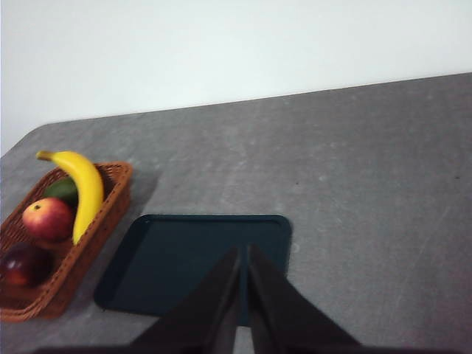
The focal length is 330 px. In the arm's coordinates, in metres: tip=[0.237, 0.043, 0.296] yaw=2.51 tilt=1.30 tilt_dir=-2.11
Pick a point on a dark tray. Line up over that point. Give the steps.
Dark tray: pixel (196, 259)
Spot straight below the gripper: below the image
Gap right in the image ≈ -0.145 m
Gap up in the image ≈ 0.226 m
Image right, in the arm's axes = (cos(yaw), sin(yaw)) = (cos(2.51), sin(2.51)) = (-0.807, 0.590)
Image up, in the arm's axes = (-sin(yaw), cos(yaw)) = (-0.590, -0.807)
Move = gap right × image right + gap up × image up = -0.145 × (-0.807, 0.590) + 0.226 × (-0.590, -0.807) = (-0.016, -0.268) m
Goal = tip + move = (0.237, 0.043) + (-0.016, -0.268) = (0.221, -0.225) m
Distance to move = √((-0.016)² + (-0.268)²) = 0.268 m
Lined up before the move (within 0.02 m)? 0.268 ≥ 0.02, so no
